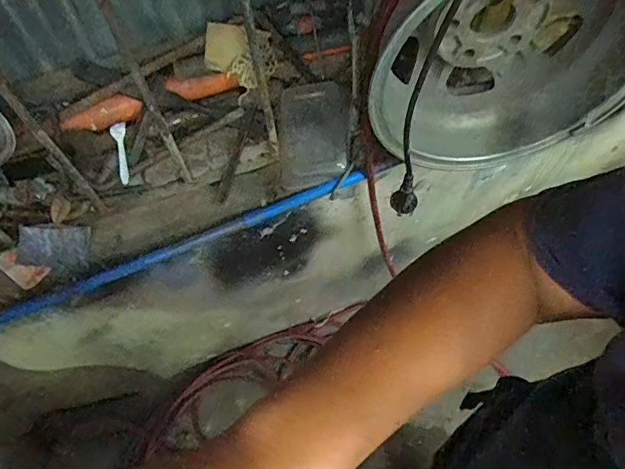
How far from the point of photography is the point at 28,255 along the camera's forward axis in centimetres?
81.2

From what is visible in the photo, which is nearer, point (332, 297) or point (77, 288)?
point (77, 288)

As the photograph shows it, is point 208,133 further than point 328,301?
No

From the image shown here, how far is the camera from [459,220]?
1.258m

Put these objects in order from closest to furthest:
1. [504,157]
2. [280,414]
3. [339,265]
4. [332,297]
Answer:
[280,414] → [504,157] → [339,265] → [332,297]

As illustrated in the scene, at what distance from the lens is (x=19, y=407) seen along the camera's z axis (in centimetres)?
124.8

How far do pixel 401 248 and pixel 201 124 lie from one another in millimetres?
639

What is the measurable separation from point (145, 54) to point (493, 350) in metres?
0.767

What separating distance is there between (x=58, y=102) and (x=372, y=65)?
52.9cm

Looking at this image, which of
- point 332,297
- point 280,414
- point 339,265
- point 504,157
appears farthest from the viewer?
point 332,297

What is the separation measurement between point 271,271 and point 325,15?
0.537 m

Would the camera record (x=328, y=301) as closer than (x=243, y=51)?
No

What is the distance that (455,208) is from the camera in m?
1.196

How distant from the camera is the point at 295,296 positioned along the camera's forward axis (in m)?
1.331

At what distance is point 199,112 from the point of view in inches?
34.88

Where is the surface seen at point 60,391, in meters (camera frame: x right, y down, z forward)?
(-0.638, 0.399, 1.293)

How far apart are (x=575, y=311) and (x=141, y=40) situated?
786 millimetres

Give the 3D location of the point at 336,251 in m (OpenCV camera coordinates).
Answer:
(0.057, 0.042, 1.227)

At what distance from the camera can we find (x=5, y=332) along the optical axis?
0.921 m

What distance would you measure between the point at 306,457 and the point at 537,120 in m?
0.754

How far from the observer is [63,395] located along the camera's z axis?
1299mm

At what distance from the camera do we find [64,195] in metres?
0.843

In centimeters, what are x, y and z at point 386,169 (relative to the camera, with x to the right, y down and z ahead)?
(12.8, -11.2, 88.7)
